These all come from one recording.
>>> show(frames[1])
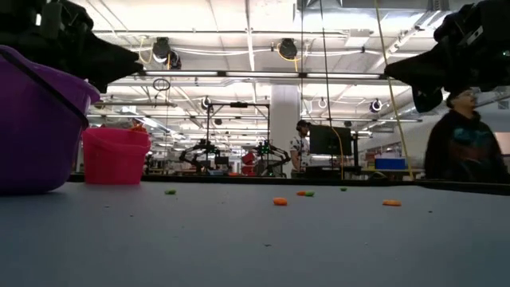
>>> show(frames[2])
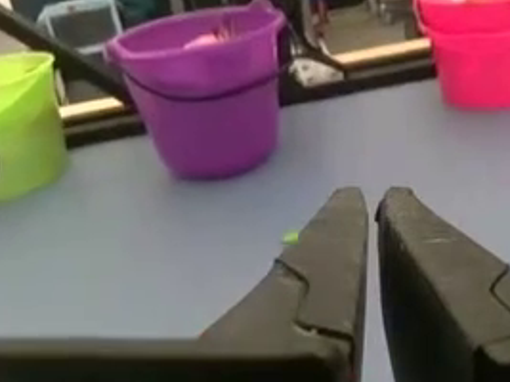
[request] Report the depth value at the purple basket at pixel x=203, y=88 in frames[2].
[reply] Roughly 51.5 cm
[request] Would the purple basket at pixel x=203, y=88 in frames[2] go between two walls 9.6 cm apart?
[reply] No
